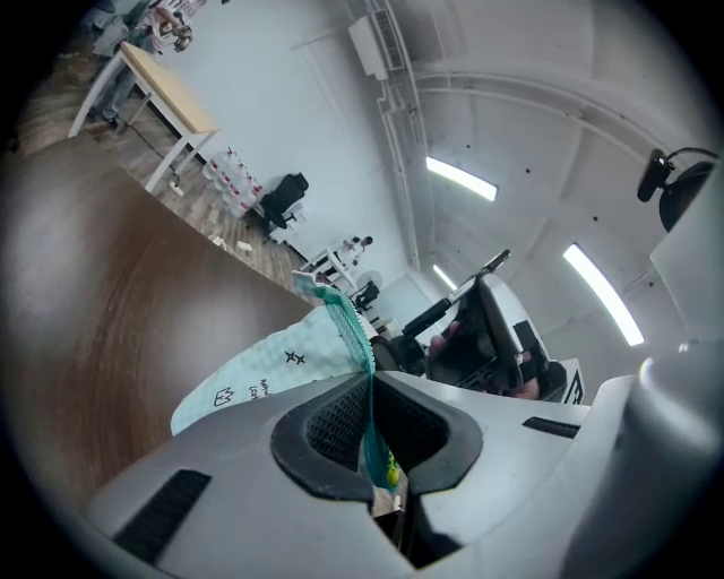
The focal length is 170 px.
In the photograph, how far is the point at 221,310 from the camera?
37.1 centimetres

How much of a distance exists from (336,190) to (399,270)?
3.88m

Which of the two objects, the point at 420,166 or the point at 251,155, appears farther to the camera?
the point at 420,166

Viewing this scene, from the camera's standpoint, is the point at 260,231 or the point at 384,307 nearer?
the point at 260,231

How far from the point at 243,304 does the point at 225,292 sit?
2.76 inches

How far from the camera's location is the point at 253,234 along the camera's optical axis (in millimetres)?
2340

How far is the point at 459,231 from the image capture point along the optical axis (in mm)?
4047

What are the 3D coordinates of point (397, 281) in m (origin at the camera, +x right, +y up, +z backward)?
(1.079, 0.255, -6.137)

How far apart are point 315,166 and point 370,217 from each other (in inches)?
70.70

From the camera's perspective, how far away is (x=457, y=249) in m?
4.68

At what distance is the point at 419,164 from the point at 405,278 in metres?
3.74

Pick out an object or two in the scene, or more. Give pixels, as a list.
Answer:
- pouch (267, 378)

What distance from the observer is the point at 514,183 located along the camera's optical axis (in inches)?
74.28

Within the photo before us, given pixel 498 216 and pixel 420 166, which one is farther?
pixel 420 166

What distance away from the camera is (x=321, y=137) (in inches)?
89.54

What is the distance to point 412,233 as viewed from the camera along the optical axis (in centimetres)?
441.8

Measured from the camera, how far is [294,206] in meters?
2.91

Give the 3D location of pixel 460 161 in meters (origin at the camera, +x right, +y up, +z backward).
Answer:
(1.726, 2.363, -2.511)
